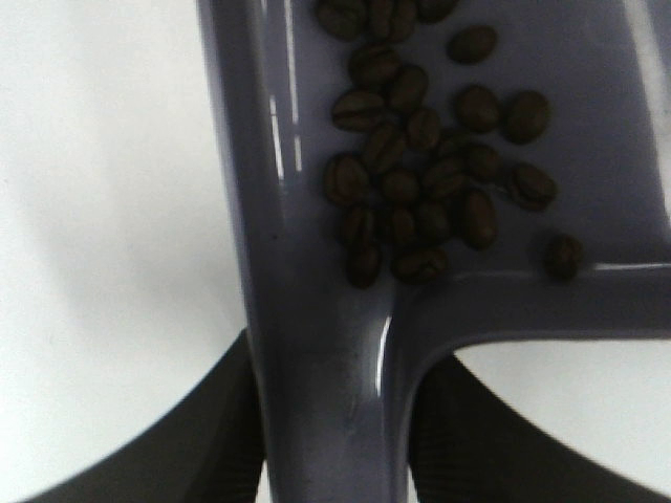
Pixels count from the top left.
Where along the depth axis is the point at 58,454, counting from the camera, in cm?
15.6 centimetres.

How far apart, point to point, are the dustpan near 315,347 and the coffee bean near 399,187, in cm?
4.2 centimetres.

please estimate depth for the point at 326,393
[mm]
122 millimetres.

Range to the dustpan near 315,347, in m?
0.119 metres.

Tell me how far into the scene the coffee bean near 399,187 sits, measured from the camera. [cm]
10.6 centimetres.

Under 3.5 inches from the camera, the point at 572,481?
Yes.

